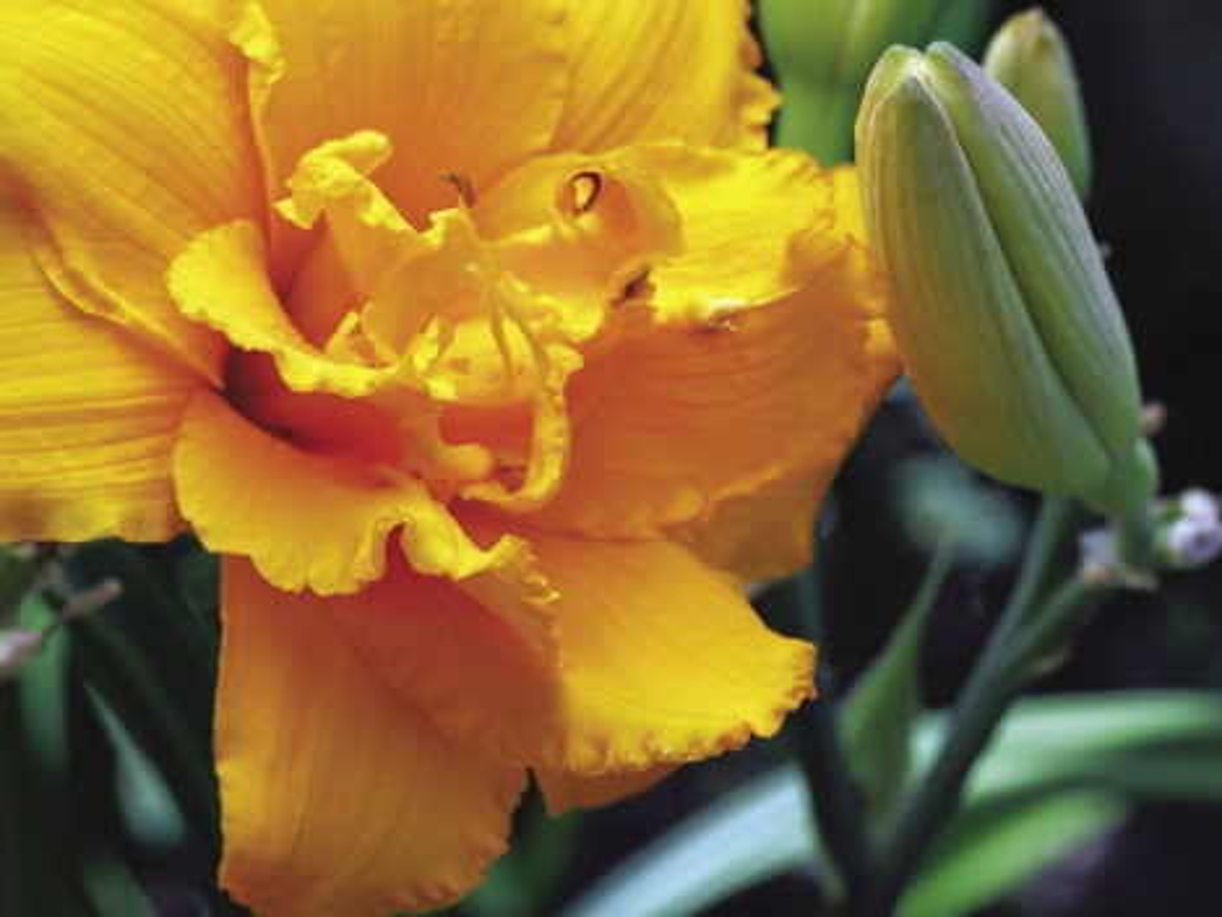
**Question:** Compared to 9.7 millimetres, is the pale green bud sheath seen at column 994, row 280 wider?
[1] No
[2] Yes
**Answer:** 2

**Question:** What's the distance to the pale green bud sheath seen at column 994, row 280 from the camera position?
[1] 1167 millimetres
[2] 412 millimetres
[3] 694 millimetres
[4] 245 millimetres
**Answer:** 4

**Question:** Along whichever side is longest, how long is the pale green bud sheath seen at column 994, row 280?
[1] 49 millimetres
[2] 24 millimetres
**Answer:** 1

